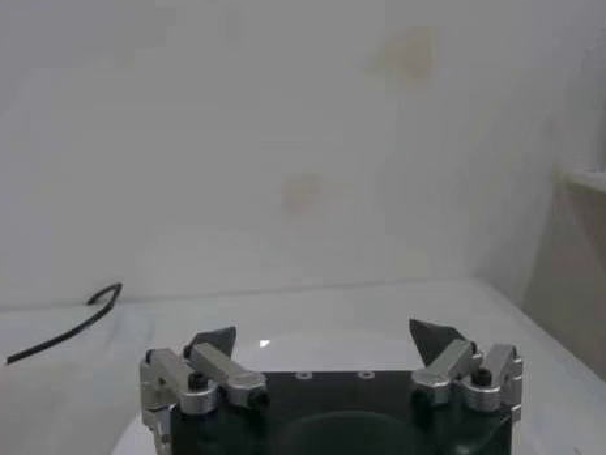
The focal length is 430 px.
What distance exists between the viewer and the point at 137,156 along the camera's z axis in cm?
57.9

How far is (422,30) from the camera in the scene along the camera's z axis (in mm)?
568

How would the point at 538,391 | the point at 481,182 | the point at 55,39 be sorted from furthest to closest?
1. the point at 481,182
2. the point at 55,39
3. the point at 538,391

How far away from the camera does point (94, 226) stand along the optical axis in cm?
60.0

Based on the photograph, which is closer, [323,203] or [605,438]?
[605,438]

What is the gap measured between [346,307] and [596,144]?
0.445m

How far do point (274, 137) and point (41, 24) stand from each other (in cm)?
31.7

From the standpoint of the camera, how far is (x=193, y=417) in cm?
14.2

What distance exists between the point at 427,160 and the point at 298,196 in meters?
0.192

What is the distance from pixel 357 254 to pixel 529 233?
27.2cm

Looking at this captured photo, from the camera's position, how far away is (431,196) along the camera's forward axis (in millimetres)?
631

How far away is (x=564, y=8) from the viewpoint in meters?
0.577

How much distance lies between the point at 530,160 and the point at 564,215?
0.109 m

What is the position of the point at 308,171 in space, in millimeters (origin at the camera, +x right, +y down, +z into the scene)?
(8, -78, 605)

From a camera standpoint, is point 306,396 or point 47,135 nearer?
point 306,396

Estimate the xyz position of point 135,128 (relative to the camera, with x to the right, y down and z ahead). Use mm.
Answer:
(-222, -130, 570)

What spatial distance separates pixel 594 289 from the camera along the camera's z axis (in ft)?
2.288

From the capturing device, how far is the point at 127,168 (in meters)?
0.582

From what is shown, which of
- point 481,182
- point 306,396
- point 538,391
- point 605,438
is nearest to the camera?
point 306,396

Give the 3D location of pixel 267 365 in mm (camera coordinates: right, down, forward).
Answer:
(-37, 141, 439)

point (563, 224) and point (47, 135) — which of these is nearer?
point (47, 135)

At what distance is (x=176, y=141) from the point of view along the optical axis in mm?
579

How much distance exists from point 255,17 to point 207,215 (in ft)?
0.873
